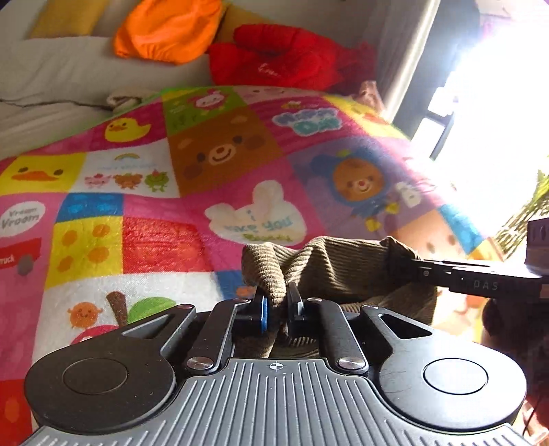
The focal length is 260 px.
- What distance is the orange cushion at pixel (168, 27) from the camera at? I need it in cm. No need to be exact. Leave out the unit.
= 64
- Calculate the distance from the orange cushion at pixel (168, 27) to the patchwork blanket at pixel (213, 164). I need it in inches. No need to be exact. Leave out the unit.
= 27
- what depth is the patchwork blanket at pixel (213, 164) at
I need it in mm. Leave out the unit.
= 445
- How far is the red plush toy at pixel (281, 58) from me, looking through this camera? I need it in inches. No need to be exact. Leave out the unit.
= 27
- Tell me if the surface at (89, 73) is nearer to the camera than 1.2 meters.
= Yes
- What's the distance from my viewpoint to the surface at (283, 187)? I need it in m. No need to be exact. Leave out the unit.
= 0.42
